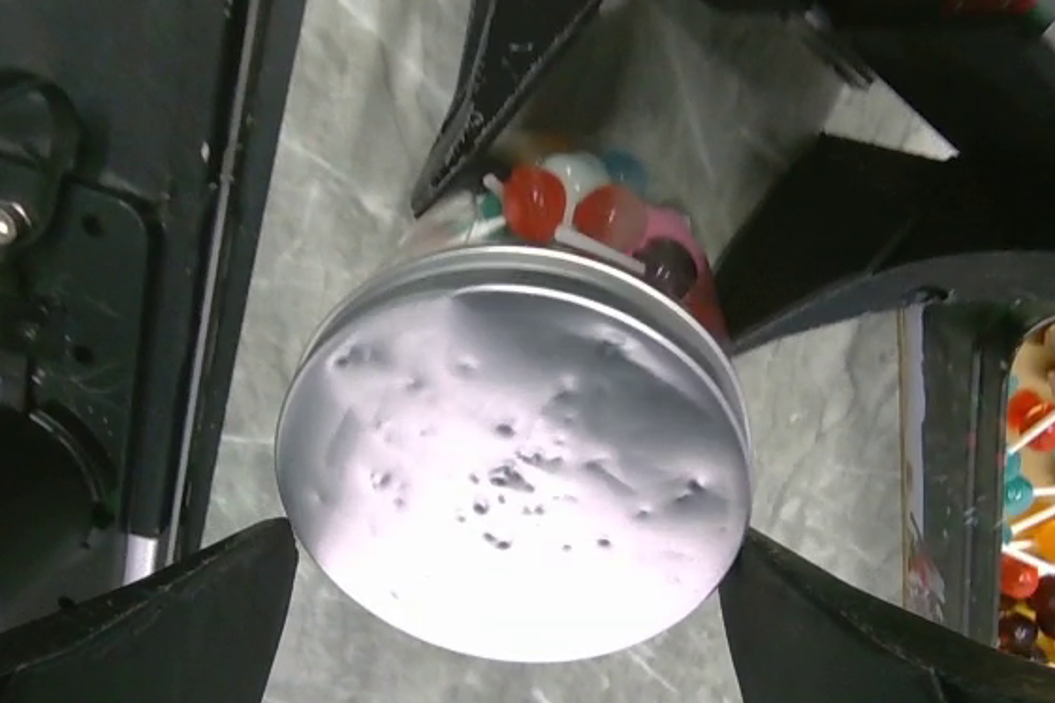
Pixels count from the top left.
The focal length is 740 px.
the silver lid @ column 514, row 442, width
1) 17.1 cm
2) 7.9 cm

2) 7.9 cm

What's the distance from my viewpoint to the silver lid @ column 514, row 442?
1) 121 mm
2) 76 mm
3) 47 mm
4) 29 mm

1) 121 mm

